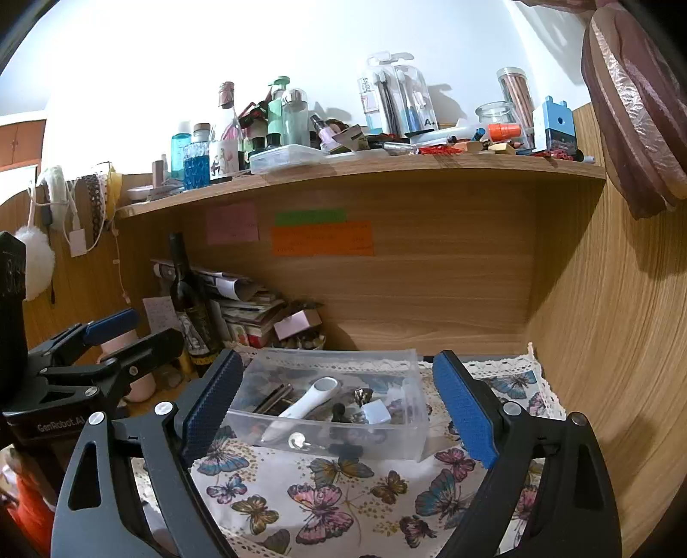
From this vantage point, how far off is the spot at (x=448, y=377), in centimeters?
Approx. 9.7 cm
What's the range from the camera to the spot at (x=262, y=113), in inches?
Approx. 15.6 in
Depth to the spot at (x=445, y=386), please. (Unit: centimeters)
Approx. 9.8 cm
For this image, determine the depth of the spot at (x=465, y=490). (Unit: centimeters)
Approx. 20.8 cm
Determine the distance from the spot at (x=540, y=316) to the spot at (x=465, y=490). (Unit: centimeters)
Approx. 32.0 cm
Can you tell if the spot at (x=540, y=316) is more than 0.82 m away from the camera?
No
